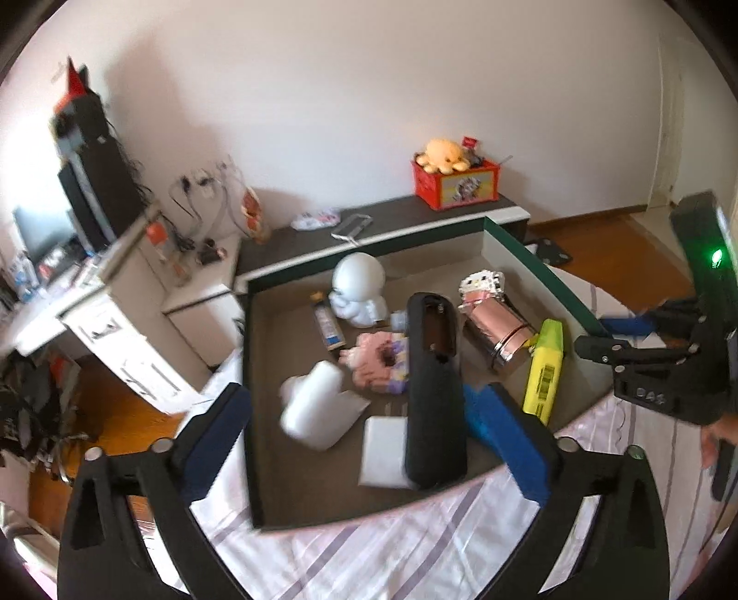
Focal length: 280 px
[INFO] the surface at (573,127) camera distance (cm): 108.2
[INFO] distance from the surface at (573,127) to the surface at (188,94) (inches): 76.7
